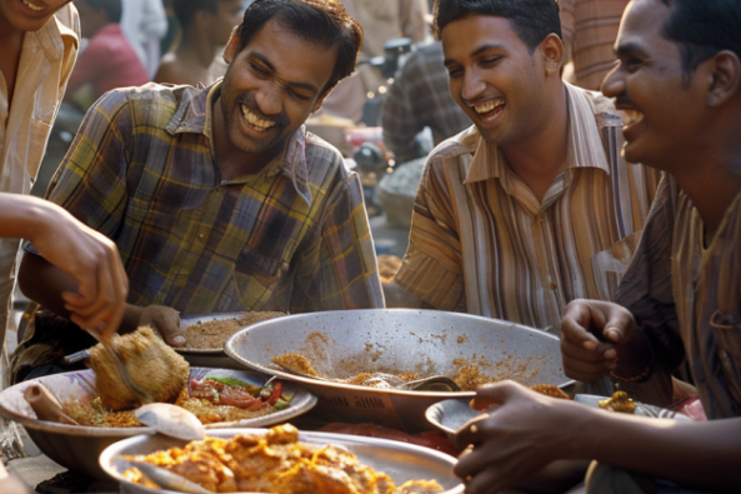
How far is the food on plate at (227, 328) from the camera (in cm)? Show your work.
Edges: (184, 335), (285, 314)
Real span: about 26.3 cm
Apparent span = sqrt((285 - 184)^2 + (335 - 314)^2) = 103 px
Focal length: about 970 px
Depth = focal length * real span / apparent span = 970 * 26.3 / 103 = 247.7 cm
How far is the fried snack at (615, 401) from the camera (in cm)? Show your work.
Edges: (598, 401), (636, 407)
Real span: about 7.3 cm
Apparent span = sqrt((636 - 598)^2 + (407 - 401)^2) = 38 px
Depth = focal length * real span / apparent span = 970 * 7.3 / 38 = 186.3 cm
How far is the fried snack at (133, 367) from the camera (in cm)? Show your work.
Edges: (90, 366), (189, 366)
Real span: about 20.8 cm
Apparent span = 189 - 90 = 99 px
Depth = focal length * real span / apparent span = 970 * 20.8 / 99 = 203.8 cm
